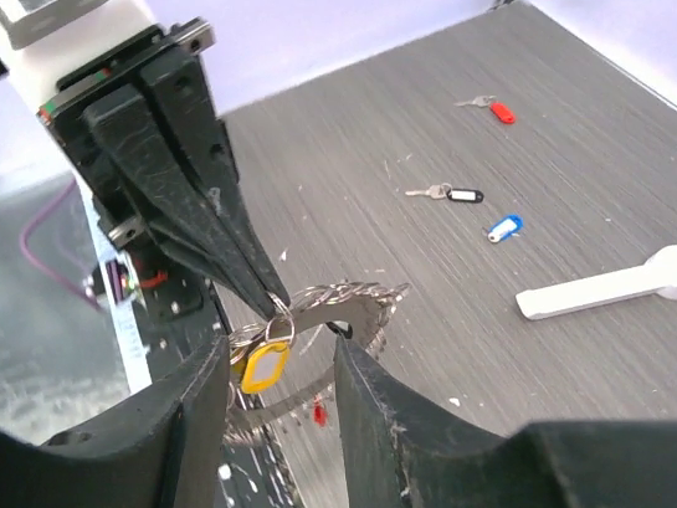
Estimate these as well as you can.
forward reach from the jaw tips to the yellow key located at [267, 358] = 49 mm.
